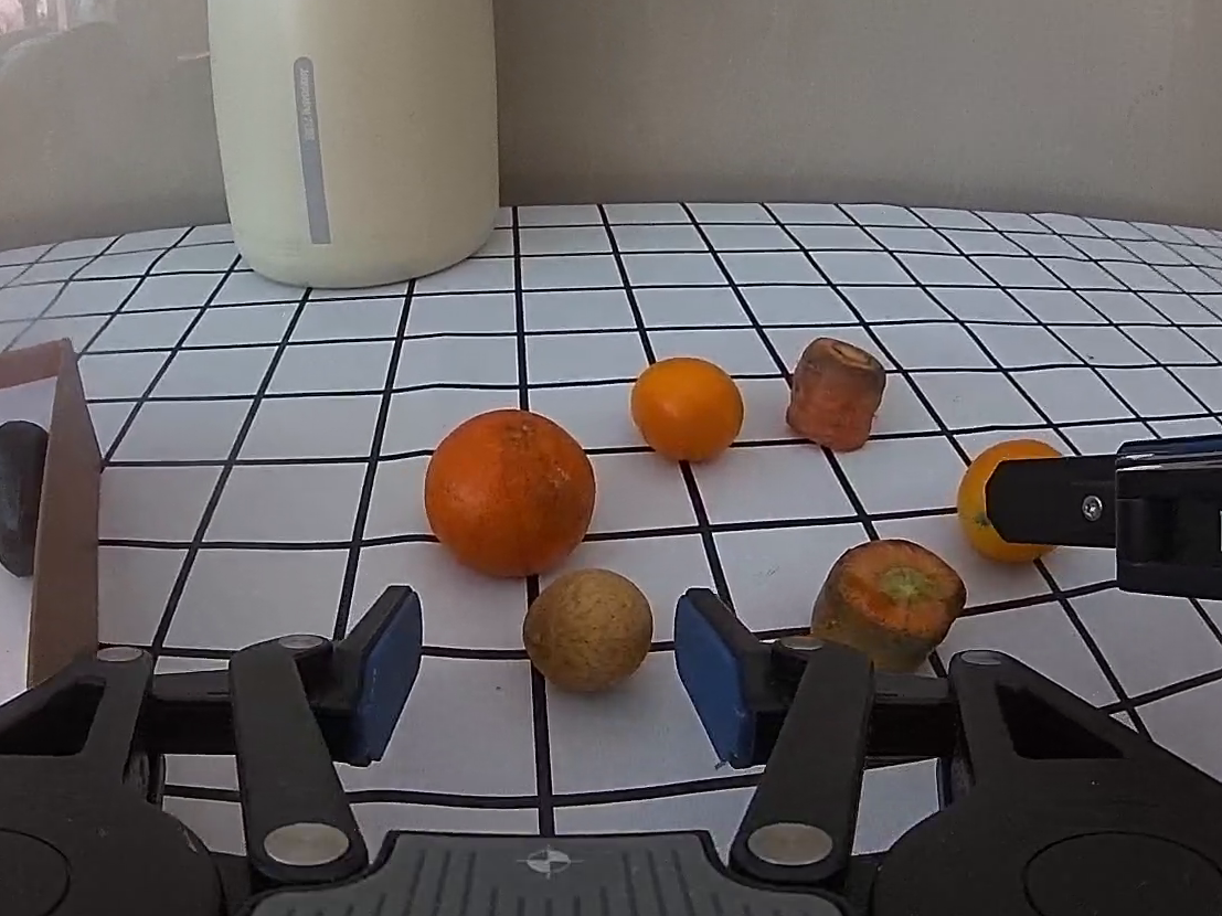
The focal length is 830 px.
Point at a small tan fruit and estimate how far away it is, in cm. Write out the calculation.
Location: (590, 624)
Edges: (541, 674), (636, 588)
Span in the image = √((636 − 541)² + (674 − 588)²) = 128 px
Actual span ≈ 2.7 cm
Distance from the camera = focal length × actual span / span in the image = 830 × 2.7 / 128 = 17.5 cm
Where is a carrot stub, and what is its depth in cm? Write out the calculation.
Location: (835, 390)
Edges: (817, 443), (851, 345)
Span in the image = √((851 − 817)² + (443 − 345)²) = 104 px
Actual span ≈ 3.2 cm
Distance from the camera = focal length × actual span / span in the image = 830 × 3.2 / 104 = 25.5 cm
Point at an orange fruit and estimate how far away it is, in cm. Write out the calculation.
Location: (509, 500)
Edges: (449, 433), (569, 552)
Span in the image = √((569 − 449)² + (552 − 433)²) = 169 px
Actual span ≈ 4.1 cm
Distance from the camera = focal length × actual span / span in the image = 830 × 4.1 / 169 = 20.1 cm
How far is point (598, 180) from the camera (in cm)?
47.4
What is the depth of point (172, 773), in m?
0.15
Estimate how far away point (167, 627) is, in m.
0.19
